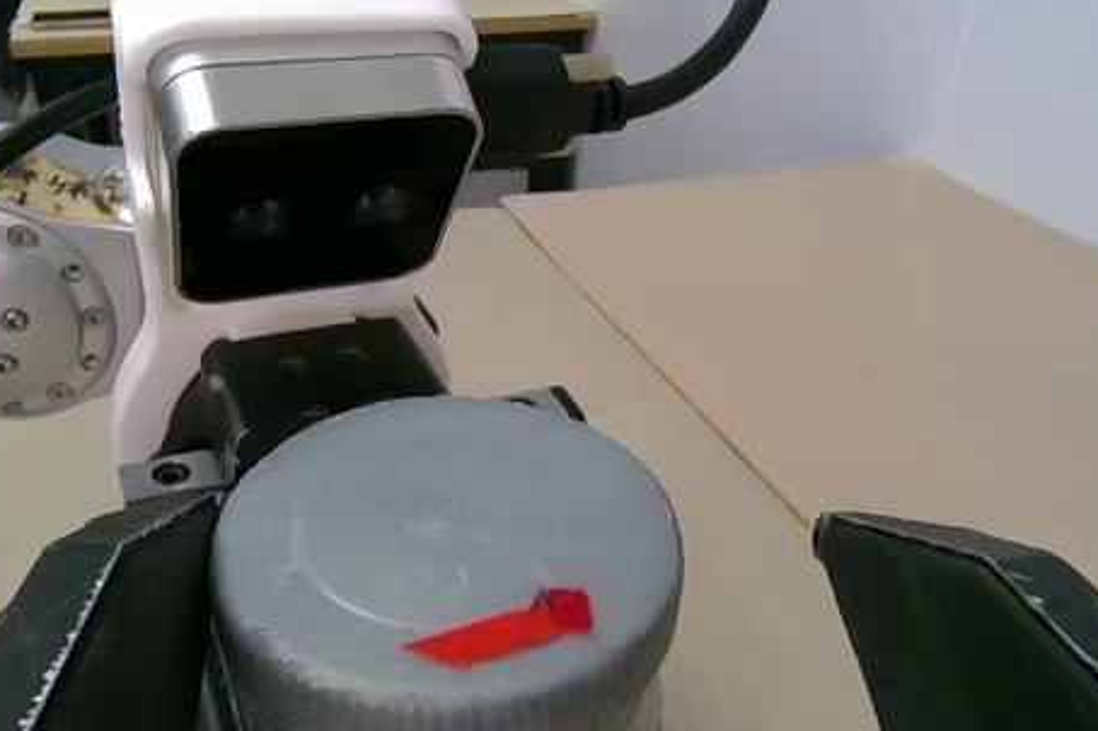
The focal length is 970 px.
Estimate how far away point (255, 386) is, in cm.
15.0
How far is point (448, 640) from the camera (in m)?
0.082
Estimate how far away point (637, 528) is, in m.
0.095
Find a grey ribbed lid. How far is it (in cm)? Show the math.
Pixel: (451, 562)
Edges: (216, 584), (680, 584)
Size in pixels = 680 − 216 = 464 px
True size ≈ 4.3 cm
Depth = focal length × true size / size in pixels = 970 × 4.3 / 464 = 9.0 cm
